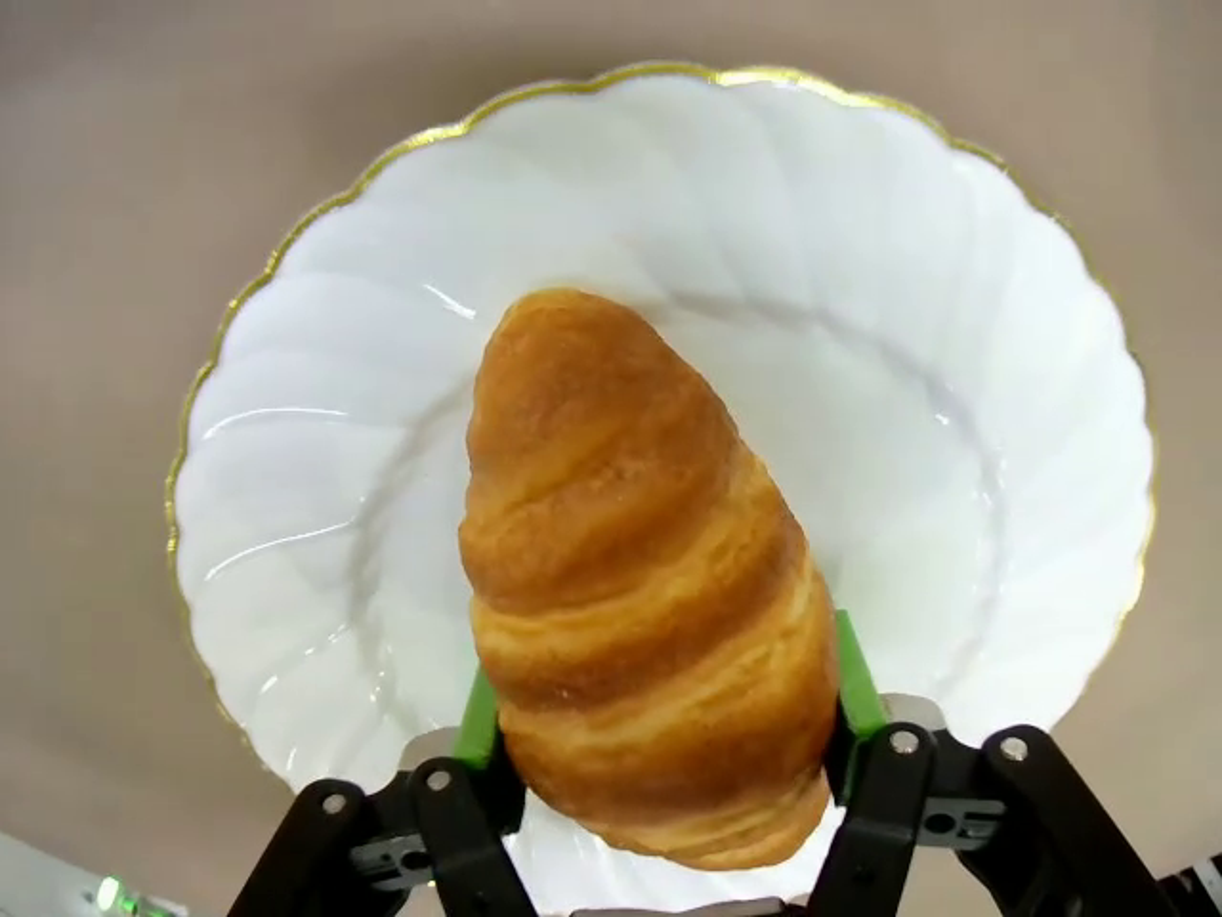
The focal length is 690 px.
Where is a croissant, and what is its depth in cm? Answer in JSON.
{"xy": [652, 610], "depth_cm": 9.9}
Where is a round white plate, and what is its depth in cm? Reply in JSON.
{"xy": [905, 335], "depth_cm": 11.7}
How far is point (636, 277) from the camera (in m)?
0.11
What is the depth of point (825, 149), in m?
0.10
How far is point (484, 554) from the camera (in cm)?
10.3
